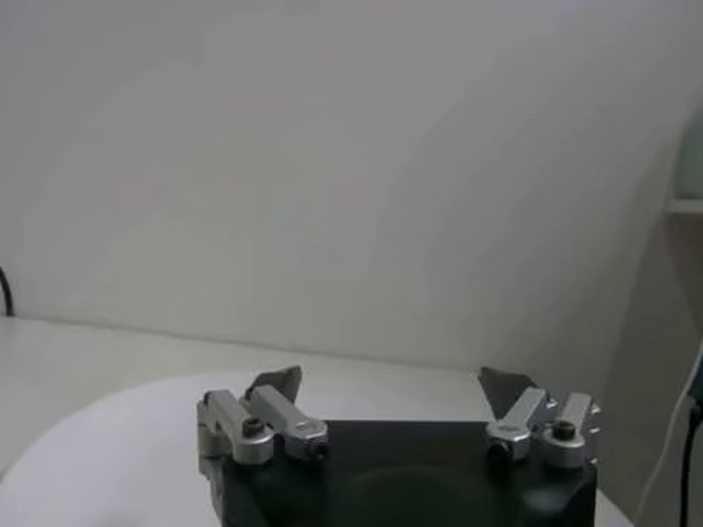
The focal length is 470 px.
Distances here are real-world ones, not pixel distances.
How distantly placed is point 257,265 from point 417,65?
1.074ft

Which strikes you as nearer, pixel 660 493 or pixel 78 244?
pixel 78 244

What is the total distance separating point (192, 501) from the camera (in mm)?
302

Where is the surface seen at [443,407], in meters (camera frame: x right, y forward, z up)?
(0.102, 0.515, -0.159)

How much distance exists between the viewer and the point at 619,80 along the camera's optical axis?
1.985 feet

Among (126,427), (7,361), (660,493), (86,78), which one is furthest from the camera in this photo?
(660,493)

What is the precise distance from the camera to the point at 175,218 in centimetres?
59.9

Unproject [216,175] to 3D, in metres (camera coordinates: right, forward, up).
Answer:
(-0.168, 0.596, 0.110)

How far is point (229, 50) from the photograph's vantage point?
578mm

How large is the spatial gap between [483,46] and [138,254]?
0.511m

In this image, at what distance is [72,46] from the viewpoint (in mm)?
569

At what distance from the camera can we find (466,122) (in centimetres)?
60.3

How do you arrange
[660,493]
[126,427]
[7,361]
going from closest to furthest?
[126,427], [7,361], [660,493]

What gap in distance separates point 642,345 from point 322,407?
497 millimetres

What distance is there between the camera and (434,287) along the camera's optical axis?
633 mm

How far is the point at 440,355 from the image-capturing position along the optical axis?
25.57 inches

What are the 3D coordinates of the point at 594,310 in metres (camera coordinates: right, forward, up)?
(0.349, 0.654, -0.067)

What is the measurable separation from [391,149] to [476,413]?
33.6 centimetres

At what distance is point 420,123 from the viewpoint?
23.64 inches

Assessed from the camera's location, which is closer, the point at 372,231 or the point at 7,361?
the point at 7,361

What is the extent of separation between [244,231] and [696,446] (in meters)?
0.760

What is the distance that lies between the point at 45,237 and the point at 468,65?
574 mm
